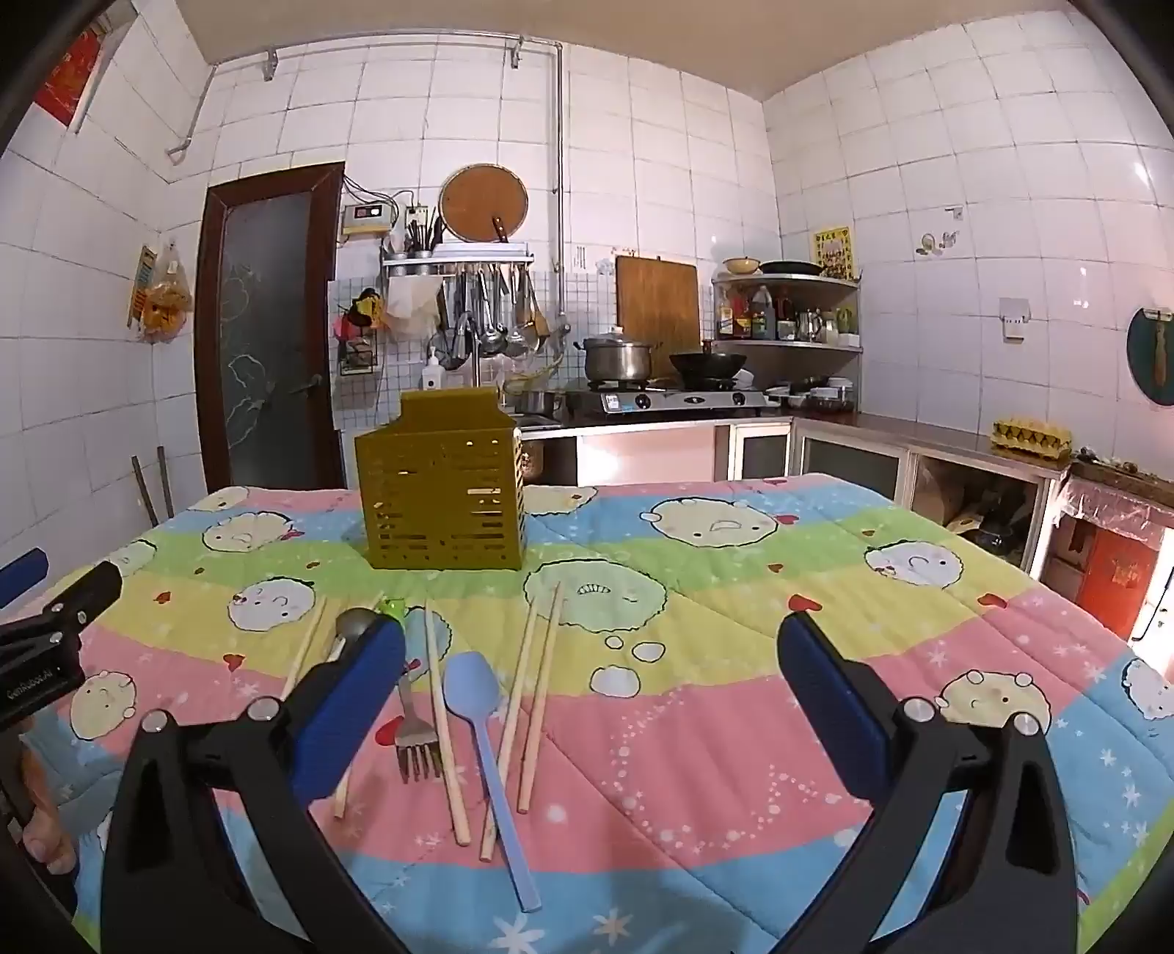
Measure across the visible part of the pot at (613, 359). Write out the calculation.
Real size ≈ 23.0 cm
Opposite edges: (585, 355), (651, 355)
Apparent size = 651 - 585 = 66 px
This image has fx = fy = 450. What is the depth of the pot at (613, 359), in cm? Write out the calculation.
Distance from the camera = focal length × real size / apparent size = 450 × 23.0 / 66 = 156.8 cm
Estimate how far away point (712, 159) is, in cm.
188.5
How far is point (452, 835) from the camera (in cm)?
13.7
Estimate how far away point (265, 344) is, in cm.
137.4
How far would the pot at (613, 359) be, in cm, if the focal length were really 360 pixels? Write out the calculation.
Distance from the camera = focal length × real size / apparent size = 360 × 23.0 / 66 = 125.5 cm
